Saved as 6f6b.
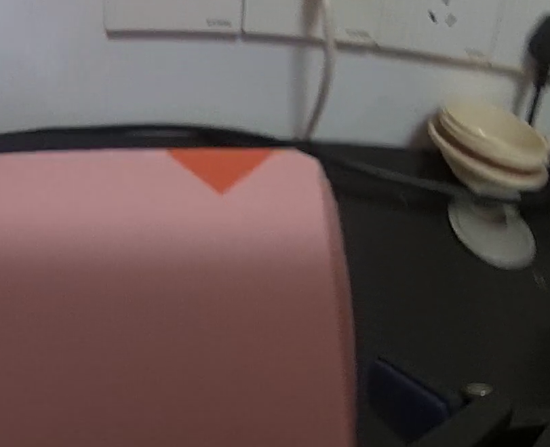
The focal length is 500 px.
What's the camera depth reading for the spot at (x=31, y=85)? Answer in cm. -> 30.2
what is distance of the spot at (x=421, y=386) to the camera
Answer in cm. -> 10.1
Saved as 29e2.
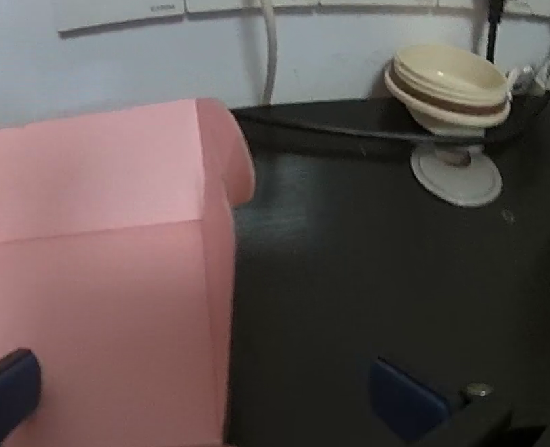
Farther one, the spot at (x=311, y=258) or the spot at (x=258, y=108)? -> spot at (x=258, y=108)
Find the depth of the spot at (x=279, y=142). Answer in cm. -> 30.9
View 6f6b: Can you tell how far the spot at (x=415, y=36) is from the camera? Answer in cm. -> 30.1
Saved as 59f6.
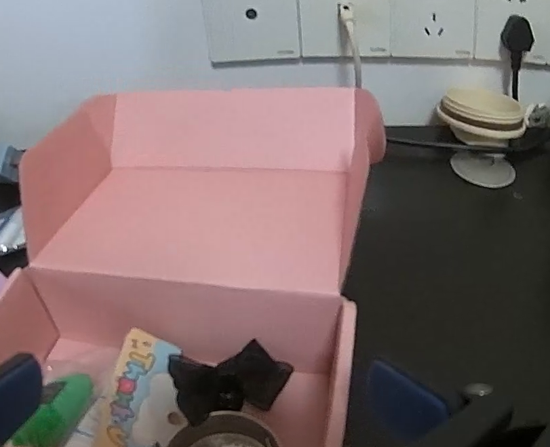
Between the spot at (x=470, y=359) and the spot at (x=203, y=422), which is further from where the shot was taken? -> spot at (x=470, y=359)
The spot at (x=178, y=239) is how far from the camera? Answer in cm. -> 25.9
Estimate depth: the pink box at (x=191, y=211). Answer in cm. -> 28.1
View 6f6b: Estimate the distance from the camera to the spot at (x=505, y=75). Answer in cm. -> 32.4
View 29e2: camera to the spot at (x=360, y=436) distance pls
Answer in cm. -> 18.5
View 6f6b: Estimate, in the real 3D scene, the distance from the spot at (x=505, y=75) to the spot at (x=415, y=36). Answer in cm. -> 8.0
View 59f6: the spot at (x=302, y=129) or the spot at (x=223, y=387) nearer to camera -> spot at (x=223, y=387)
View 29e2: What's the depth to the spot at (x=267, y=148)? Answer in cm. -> 30.5
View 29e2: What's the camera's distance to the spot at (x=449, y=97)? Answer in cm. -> 28.6
